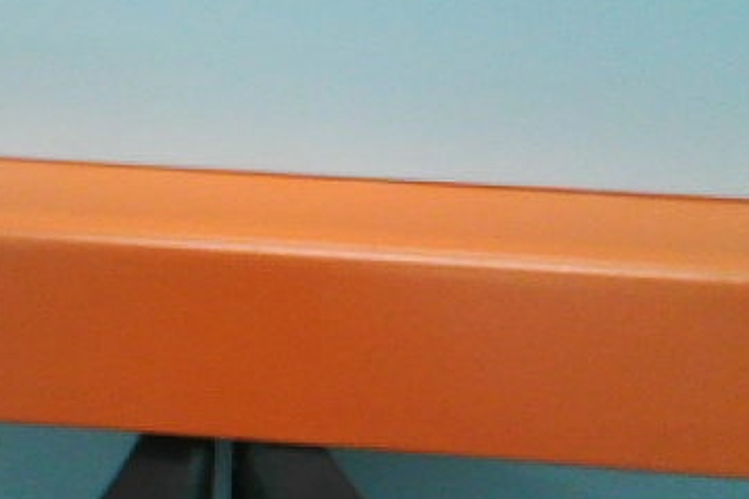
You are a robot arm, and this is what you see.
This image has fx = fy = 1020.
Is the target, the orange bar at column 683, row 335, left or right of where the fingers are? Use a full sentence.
In the photo, the orange bar at column 683, row 335 is found to the right of the gripper.
